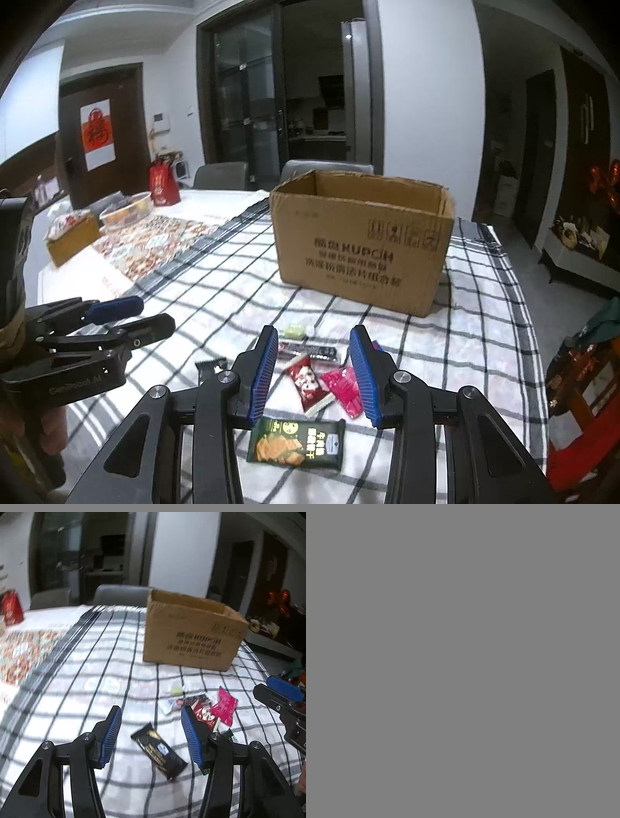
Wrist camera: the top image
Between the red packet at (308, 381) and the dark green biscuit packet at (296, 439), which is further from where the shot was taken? red packet
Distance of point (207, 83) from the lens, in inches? 57.7
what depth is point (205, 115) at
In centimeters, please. 163.1
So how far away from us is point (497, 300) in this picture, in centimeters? 31.0
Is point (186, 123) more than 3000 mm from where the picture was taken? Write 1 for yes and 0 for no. 0
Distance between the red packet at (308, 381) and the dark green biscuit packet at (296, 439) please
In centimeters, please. 6.1
